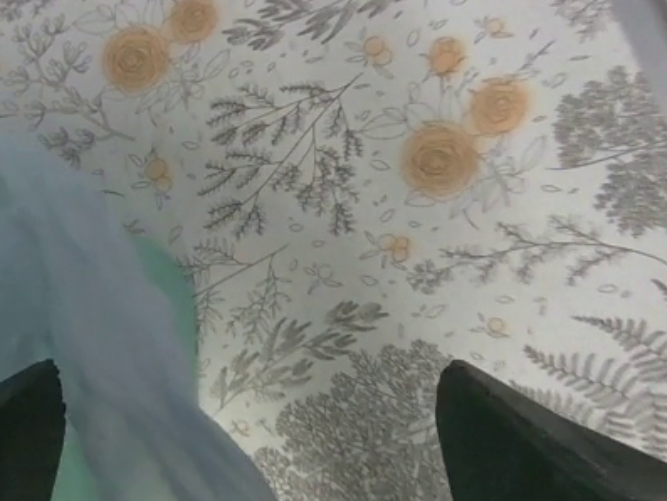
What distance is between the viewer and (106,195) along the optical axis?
413 mm

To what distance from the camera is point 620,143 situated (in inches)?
15.55

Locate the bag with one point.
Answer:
[88, 313]

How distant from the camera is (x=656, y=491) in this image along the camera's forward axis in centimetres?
8.4

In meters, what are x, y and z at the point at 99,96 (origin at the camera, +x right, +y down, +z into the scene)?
(-0.137, -0.090, 0.416)

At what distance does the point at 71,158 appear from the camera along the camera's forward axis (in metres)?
0.42

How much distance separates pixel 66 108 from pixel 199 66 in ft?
0.27

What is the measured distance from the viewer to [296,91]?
0.41m

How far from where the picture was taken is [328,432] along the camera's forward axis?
1.299 feet

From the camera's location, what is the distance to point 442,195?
1.311 feet

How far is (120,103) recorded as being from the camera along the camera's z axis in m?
0.41

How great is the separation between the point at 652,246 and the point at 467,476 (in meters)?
0.30

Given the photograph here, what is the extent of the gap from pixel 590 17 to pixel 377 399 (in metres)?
0.23

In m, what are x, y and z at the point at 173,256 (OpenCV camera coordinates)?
(-0.092, 0.004, 0.408)

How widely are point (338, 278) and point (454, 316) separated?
2.56 inches
